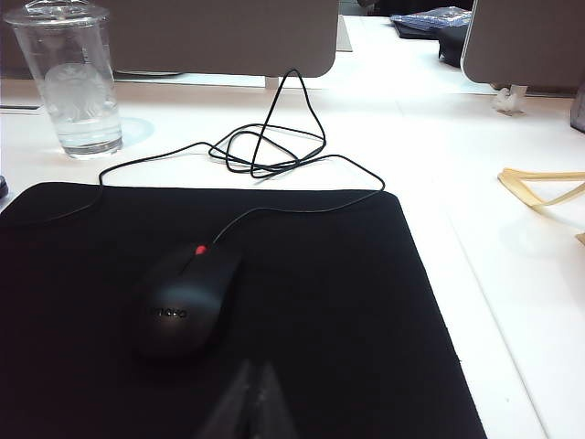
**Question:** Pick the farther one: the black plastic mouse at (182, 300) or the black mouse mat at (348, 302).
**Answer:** the black mouse mat

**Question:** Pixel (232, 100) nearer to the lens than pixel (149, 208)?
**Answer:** no

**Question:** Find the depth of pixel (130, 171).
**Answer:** 0.443 m

